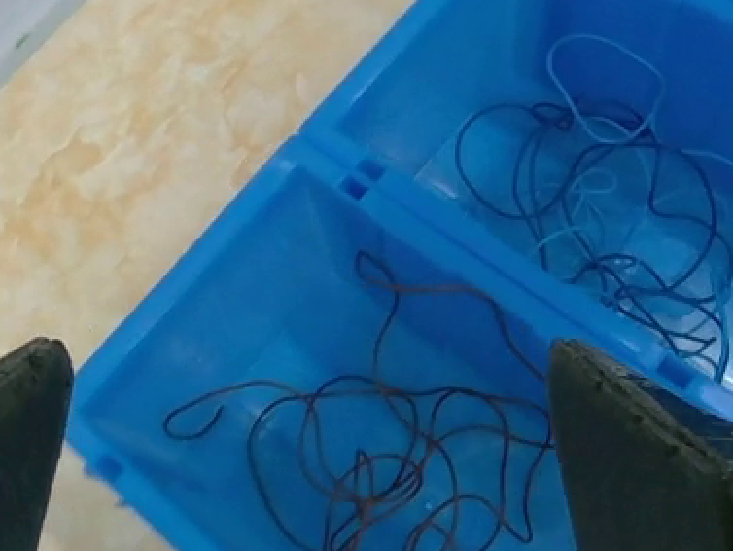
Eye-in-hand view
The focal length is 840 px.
Work out how far the point at (162, 312) is from the camera's viewpoint. In centimetres, please. -> 32.5 cm
Which of the point at (498, 454) and the point at (45, 162) is at the greater distance from the camera? -> The point at (45, 162)
Which one is closer to the lens, the point at (710, 135) or the point at (119, 446), in this image? -> The point at (119, 446)
What's nearer the camera in this picture, the point at (523, 511) or the point at (74, 185)? -> The point at (523, 511)
